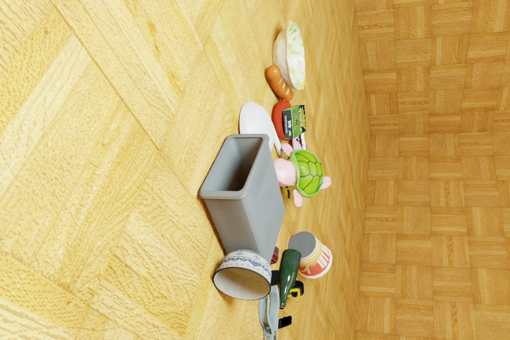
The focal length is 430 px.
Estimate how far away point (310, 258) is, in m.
1.327
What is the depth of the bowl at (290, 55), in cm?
126.1
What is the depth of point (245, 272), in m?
0.836
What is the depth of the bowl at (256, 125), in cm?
103.8
